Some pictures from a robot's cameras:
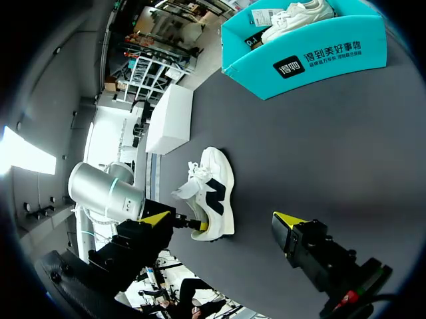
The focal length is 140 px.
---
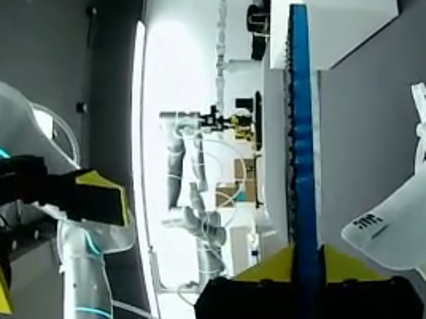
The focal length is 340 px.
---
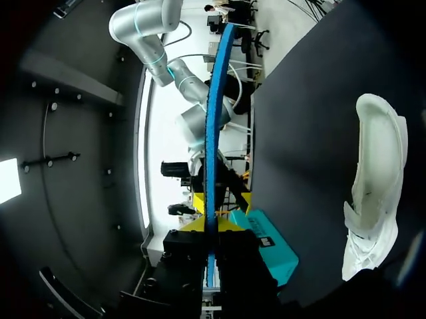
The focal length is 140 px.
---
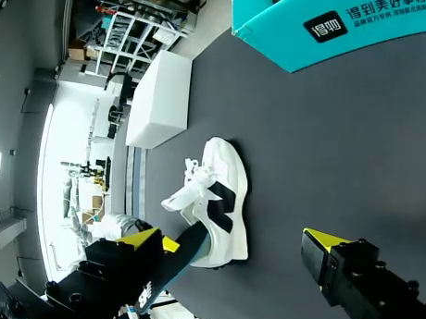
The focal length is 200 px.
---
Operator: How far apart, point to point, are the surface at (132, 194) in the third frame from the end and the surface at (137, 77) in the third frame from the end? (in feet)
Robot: 5.6 feet
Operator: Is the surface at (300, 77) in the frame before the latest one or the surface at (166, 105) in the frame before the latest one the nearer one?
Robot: The surface at (300, 77) in the frame before the latest one
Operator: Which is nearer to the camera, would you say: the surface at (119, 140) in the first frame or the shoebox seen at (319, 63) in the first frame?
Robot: The shoebox seen at (319, 63) in the first frame
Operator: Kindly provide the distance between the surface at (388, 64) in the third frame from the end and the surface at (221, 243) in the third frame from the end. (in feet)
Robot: 5.3 feet
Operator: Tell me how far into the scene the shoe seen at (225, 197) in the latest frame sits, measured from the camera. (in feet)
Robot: 1.3 feet
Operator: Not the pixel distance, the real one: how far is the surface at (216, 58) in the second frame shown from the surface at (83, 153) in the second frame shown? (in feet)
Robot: 7.9 feet
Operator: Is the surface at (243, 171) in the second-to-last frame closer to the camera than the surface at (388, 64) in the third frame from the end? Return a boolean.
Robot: False
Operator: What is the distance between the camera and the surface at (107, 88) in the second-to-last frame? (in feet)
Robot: 6.1 feet
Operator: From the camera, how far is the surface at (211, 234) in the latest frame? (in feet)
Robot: 1.2 feet
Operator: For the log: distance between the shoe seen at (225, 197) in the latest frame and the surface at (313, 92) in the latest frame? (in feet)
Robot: 0.9 feet
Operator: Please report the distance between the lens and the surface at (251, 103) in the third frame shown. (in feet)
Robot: 2.9 feet
